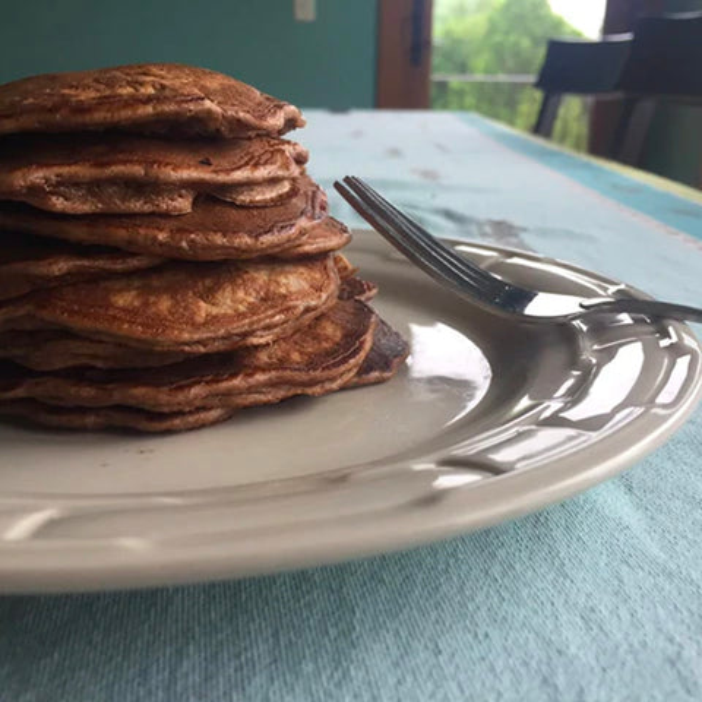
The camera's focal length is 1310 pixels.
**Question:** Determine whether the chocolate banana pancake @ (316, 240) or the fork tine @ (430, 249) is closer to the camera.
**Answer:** The chocolate banana pancake

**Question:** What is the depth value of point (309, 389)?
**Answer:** 29.1 cm

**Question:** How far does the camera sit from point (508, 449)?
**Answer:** 24.9 cm

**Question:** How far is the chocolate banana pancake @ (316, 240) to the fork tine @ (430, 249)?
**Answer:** 5.9 cm

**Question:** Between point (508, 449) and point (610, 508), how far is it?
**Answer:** 3.5 cm

